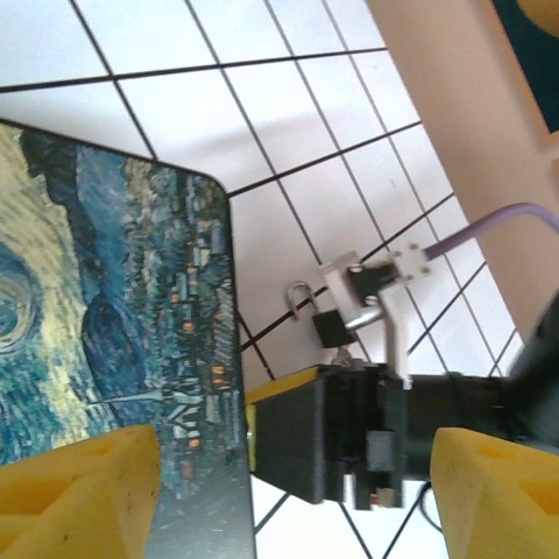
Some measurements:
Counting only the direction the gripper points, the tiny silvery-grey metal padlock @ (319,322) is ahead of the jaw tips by 24.4 cm.
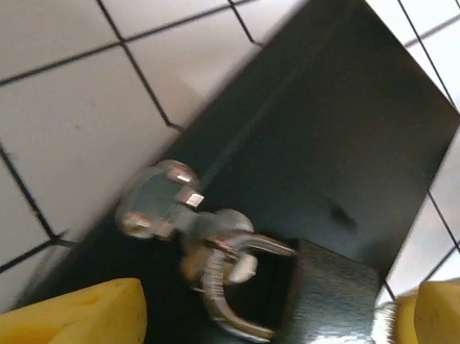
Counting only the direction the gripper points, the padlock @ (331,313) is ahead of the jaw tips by 1.7 cm.
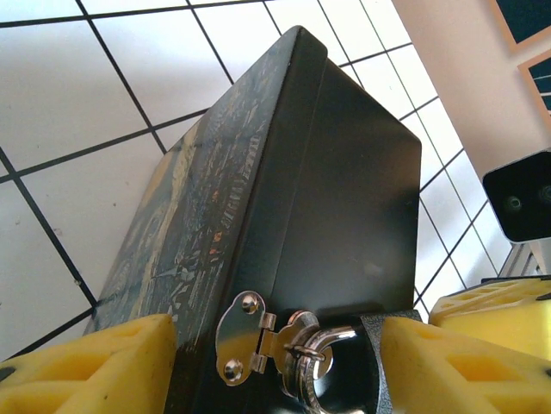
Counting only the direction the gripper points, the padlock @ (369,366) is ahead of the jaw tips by 0.8 cm.
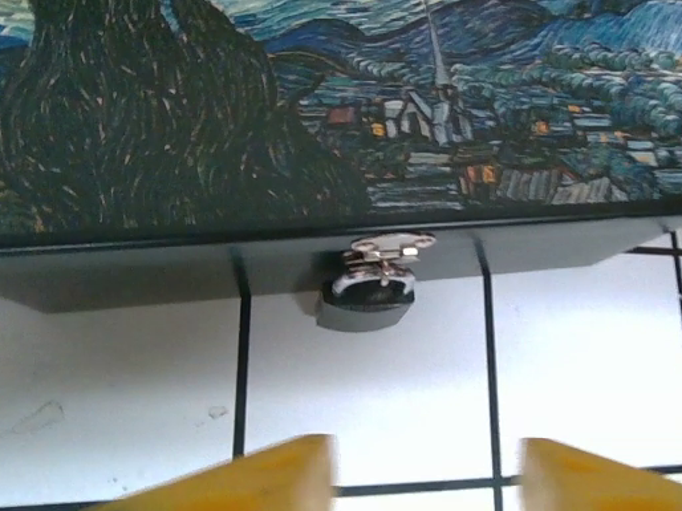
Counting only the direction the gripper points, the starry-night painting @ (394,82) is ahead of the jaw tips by 8.0 cm.
